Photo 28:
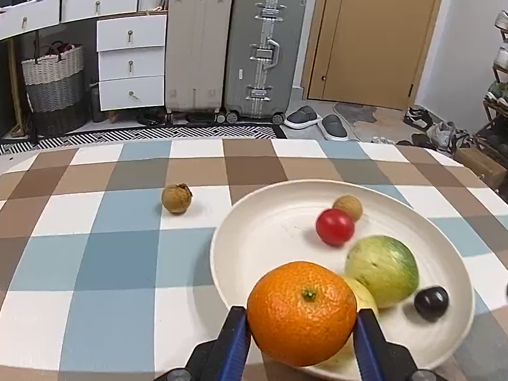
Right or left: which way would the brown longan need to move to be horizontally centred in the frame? right
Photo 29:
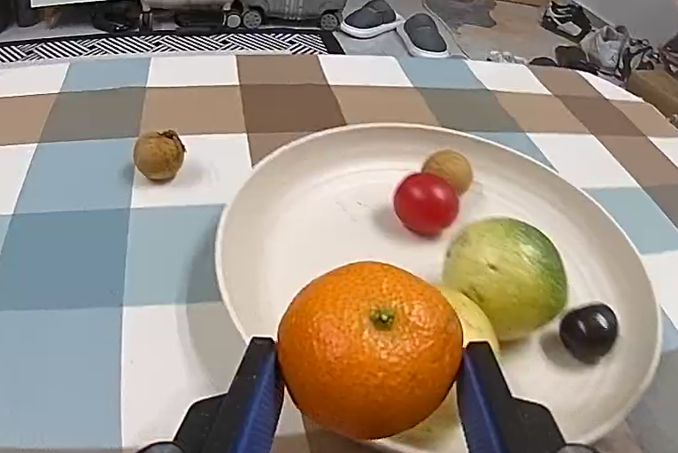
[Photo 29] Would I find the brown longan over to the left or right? left
